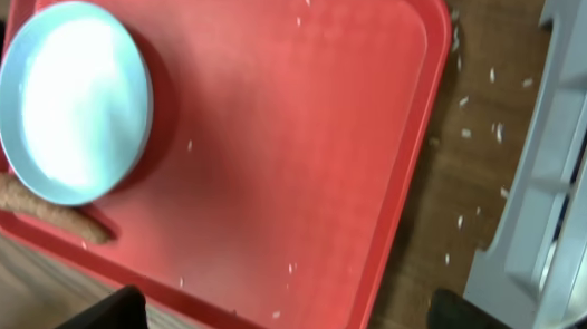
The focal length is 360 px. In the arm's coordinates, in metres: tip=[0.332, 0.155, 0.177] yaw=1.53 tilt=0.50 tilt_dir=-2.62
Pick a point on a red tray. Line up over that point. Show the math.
Red tray: pixel (295, 56)
Where the gripper would land: (354, 215)
Gap right in the picture ≈ -0.047 m
Gap up in the picture ≈ 0.123 m
Picture right, in the arm's axes = (cos(yaw), sin(yaw)) = (cos(1.53), sin(1.53)) = (0.041, 0.999)
Picture up, in the arm's axes = (-sin(yaw), cos(yaw)) = (-0.999, 0.041)
Move = gap right × picture right + gap up × picture up = -0.047 × (0.041, 0.999) + 0.123 × (-0.999, 0.041) = (-0.125, -0.042) m
Target = tip + move = (0.332, 0.155) + (-0.125, -0.042) = (0.207, 0.113) m
Length of the move = √((-0.125)² + (-0.042)²) = 0.132 m
Lined up before the move (within 0.02 m)? 0.132 ≥ 0.02, so no
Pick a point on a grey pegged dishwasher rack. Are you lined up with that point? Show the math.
Grey pegged dishwasher rack: pixel (580, 173)
Where the gripper would land: (354, 215)
Gap right in the picture ≈ 0.102 m
Gap up in the picture ≈ 0.035 m
Picture right, in the arm's axes = (cos(yaw), sin(yaw)) = (cos(1.53), sin(1.53)) = (0.041, 0.999)
Picture up, in the arm's axes = (-sin(yaw), cos(yaw)) = (-0.999, 0.041)
Move = gap right × picture right + gap up × picture up = 0.102 × (0.041, 0.999) + 0.035 × (-0.999, 0.041) = (-0.031, 0.103) m
Target = tip + move = (0.332, 0.155) + (-0.031, 0.103) = (0.301, 0.258) m
Length of the move = √((-0.031)² + 0.103²) = 0.108 m
Lined up (within 0.02 m)? 0.108 ≥ 0.02, so no
